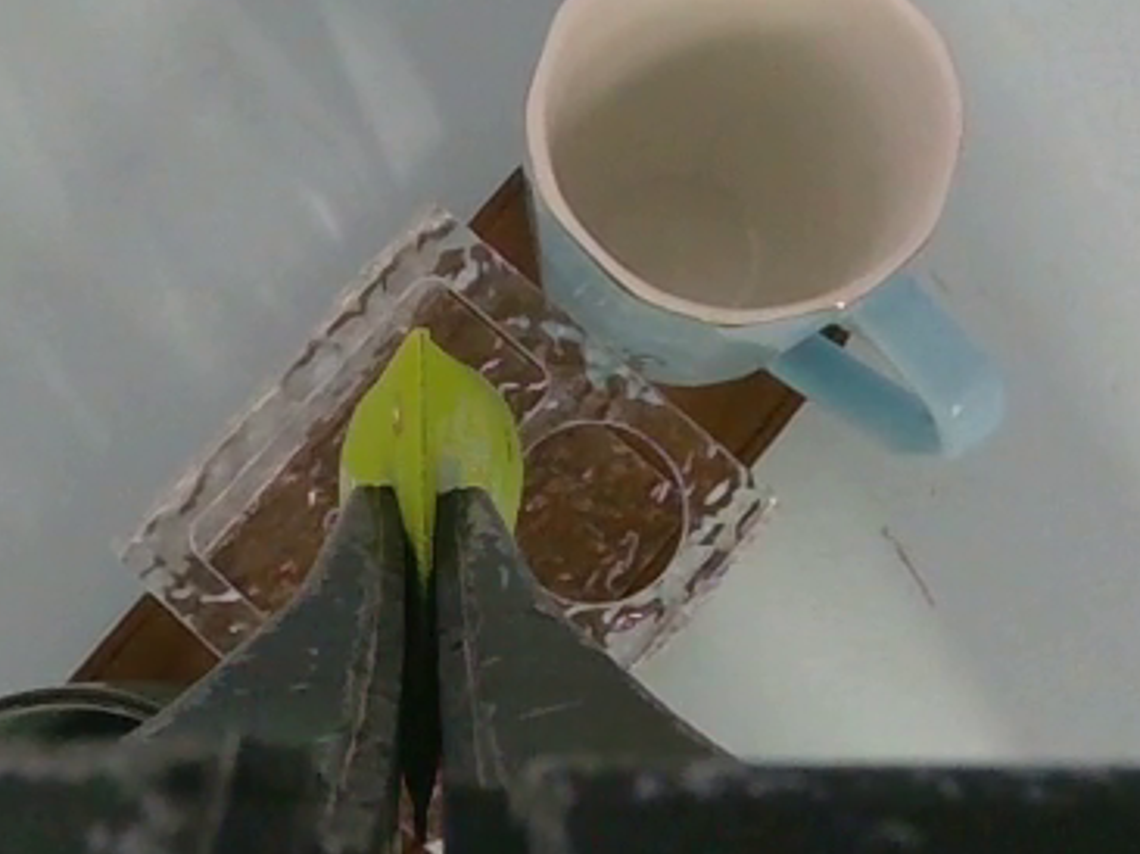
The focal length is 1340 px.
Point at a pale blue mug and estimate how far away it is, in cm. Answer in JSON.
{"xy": [742, 95], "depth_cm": 30.3}
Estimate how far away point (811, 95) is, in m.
0.286
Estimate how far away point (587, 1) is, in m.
0.263
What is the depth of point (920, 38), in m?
0.256
